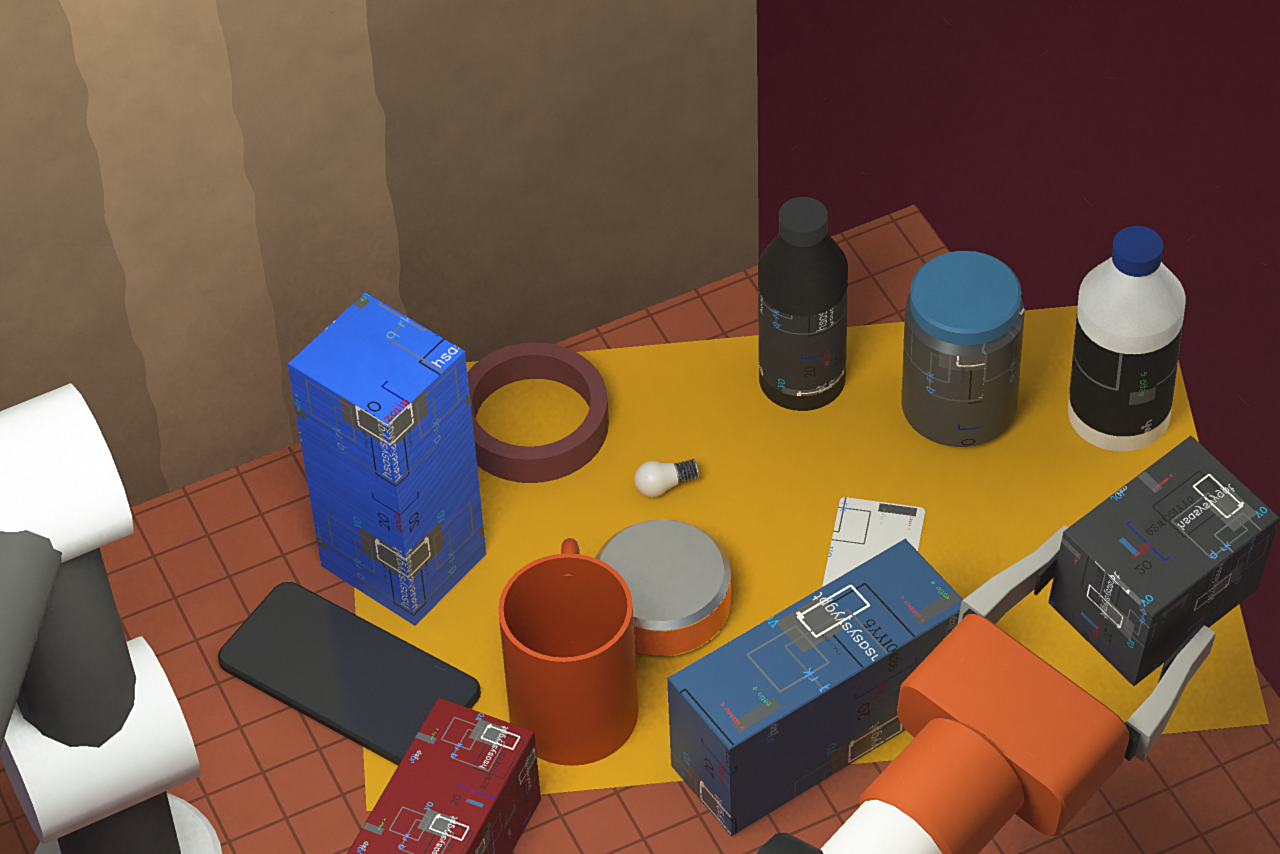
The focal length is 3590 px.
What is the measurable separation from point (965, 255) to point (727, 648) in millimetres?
321

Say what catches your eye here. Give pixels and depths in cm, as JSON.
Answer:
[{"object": "jar", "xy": [962, 349], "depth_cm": 220.7}, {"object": "box", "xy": [389, 456], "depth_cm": 208.0}]

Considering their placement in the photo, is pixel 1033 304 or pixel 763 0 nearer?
pixel 1033 304

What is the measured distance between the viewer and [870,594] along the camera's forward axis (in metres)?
2.098

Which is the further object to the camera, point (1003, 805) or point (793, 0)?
point (793, 0)

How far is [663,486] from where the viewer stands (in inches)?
88.68

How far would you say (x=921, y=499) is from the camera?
7.408ft

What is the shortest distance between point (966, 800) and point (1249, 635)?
146.4 cm

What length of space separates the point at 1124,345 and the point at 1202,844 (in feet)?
1.030

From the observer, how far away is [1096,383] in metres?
2.236

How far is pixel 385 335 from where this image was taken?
209.7 cm

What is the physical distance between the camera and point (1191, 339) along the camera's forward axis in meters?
3.527

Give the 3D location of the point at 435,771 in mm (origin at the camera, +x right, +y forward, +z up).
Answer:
(-117, 2052, -197)

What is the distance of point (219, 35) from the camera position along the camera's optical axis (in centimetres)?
238.0

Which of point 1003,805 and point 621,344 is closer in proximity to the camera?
point 1003,805

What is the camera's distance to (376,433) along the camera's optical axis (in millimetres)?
2072

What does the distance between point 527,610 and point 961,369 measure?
31.5cm

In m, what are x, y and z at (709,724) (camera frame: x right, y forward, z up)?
(0.040, 2.043, -0.169)
